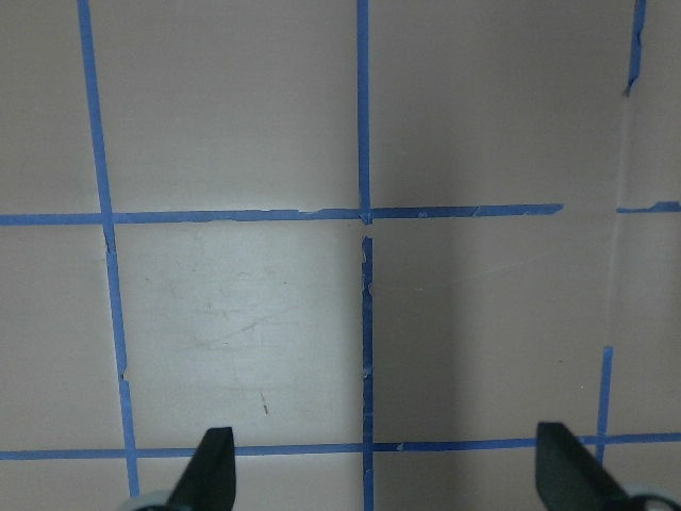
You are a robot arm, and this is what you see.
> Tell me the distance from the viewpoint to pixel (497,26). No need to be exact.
17 in
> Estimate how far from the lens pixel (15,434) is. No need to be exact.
20 in
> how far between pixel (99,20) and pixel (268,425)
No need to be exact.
16 in
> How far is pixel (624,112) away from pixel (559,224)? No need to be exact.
4 in
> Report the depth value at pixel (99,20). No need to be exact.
17 in
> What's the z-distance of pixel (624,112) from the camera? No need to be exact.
18 in
